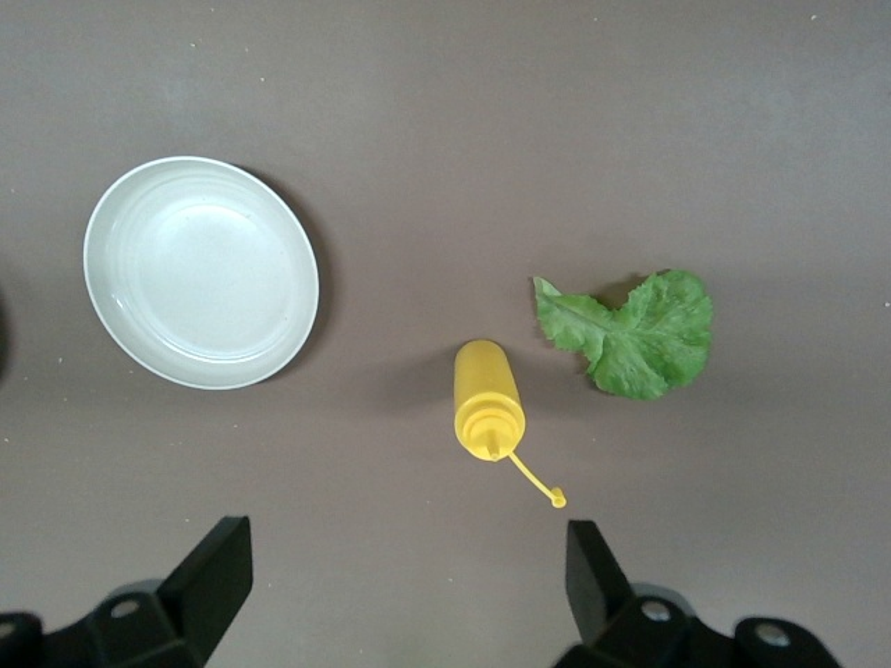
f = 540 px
To grab the yellow squeeze bottle at (490,420) from the side while staying clear of the leaf, approach from its right or left side, camera's view?
1: right 2: left
2
If the yellow squeeze bottle at (490,420) and the leaf traded places in a tray, with the leaf moving to where the yellow squeeze bottle at (490,420) is, which way in the image would the leaf move, right or left?
1: left 2: right
1
